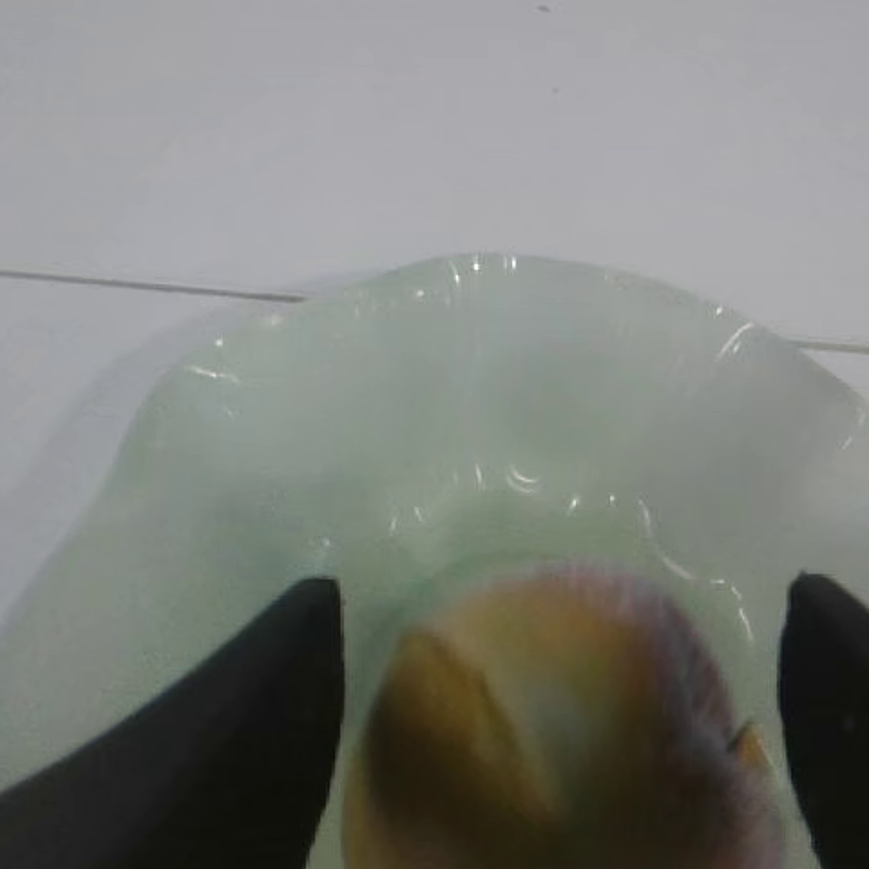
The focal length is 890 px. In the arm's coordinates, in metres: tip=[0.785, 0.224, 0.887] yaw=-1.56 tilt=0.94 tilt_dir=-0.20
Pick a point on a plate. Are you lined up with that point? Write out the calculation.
Plate: pixel (431, 426)
Spot straight below the gripper: (428, 777)
Gap right in the picture ≈ -0.009 m
Gap up in the picture ≈ 0.084 m
Picture right, in the arm's axes = (cos(yaw), sin(yaw)) = (cos(-1.56), sin(-1.56)) = (0.011, -1.000)
Picture up, in the arm's axes = (-sin(yaw), cos(yaw)) = (1.000, 0.011)
Move = gap right × picture right + gap up × picture up = -0.009 × (0.011, -1.000) + 0.084 × (1.000, 0.011) = (0.084, 0.010) m
Target = tip + move = (0.785, 0.224) + (0.084, 0.010) = (0.869, 0.234) m
Distance to move = √(0.084² + 0.010²) = 0.085 m
Lined up (within 0.02 m)? 0.085 ≥ 0.02, so no
